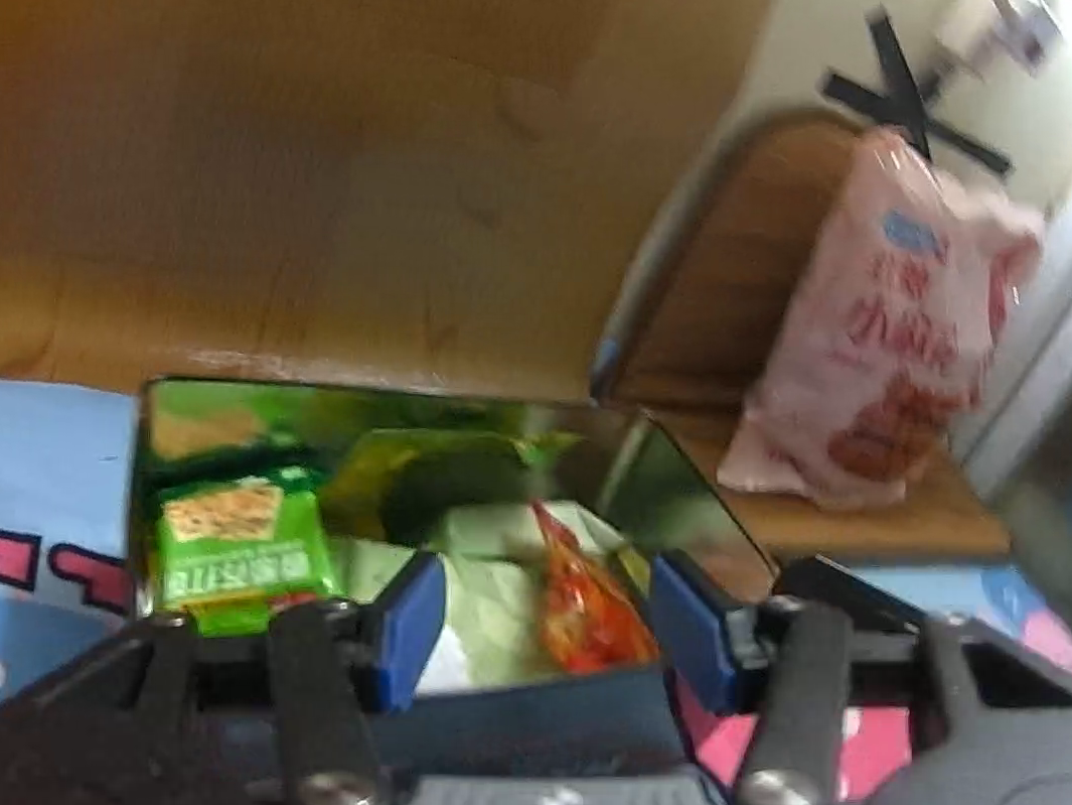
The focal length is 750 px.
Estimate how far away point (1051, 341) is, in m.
0.614
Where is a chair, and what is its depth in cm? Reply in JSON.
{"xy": [734, 267], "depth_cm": 45.8}
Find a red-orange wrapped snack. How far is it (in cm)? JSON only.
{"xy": [588, 610], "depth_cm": 25.5}
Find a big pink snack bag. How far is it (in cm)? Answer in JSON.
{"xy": [885, 327], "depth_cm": 41.0}
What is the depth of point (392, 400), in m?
0.261
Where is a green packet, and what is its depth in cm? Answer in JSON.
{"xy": [241, 539], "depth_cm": 22.6}
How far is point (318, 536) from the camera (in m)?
0.234
